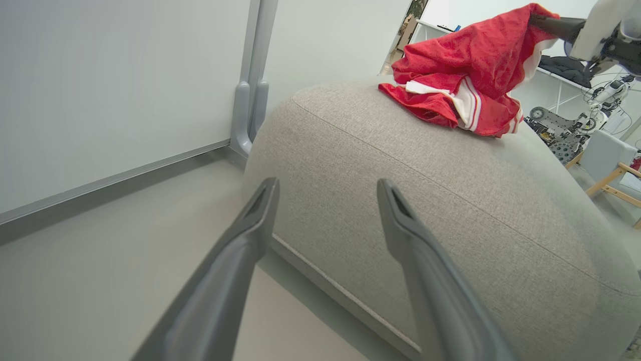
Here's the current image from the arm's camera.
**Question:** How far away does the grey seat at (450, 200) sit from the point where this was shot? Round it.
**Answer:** 11 in.

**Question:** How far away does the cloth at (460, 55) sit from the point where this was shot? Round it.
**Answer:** 14 in.

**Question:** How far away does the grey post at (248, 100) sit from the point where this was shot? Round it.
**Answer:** 24 in.

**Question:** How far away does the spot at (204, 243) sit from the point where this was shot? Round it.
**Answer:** 19 in.

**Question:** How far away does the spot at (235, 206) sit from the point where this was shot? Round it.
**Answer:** 23 in.

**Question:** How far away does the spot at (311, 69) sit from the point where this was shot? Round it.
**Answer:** 32 in.

